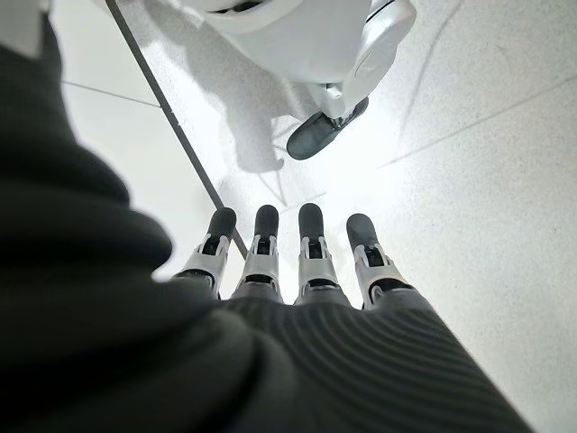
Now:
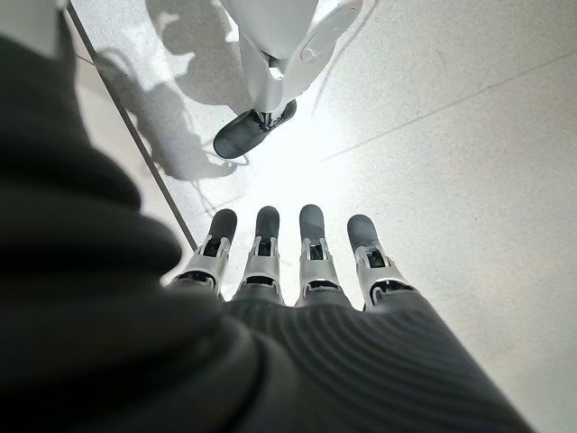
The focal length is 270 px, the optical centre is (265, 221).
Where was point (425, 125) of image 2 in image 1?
[487, 128]
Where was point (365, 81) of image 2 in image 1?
[414, 88]
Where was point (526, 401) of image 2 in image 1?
out of view
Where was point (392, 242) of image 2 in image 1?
[451, 254]
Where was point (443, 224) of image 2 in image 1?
[513, 235]
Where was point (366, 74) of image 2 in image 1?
[415, 81]
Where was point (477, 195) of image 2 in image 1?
[556, 202]
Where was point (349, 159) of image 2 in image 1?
[398, 169]
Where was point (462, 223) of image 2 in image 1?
[537, 234]
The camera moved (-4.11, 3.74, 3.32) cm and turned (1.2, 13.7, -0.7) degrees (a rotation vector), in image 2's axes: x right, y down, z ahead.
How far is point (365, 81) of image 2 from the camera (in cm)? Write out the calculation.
Same point in image 1: (414, 88)
Lens distortion: small
With the camera's turn undone = (414, 88) rotated by (-1.2, -13.7, 0.7) degrees = (339, 108)
Parallax in y = 108 - 81 = 27 px
Pixels from centre = 108 - 221 = -113 px
Depth = (focal length × move down - pixels from centre × move ahead) / parallax = (270 × 3.74 - (-113) × 3.32) / 27 = (1009.8 - (-375.16)) / 27 = 1384.96 / 27 = 51.3 cm
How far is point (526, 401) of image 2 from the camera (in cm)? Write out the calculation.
Same point in image 1: out of view, so can't triangulate
Estimated depth ≈ 69.3 cm
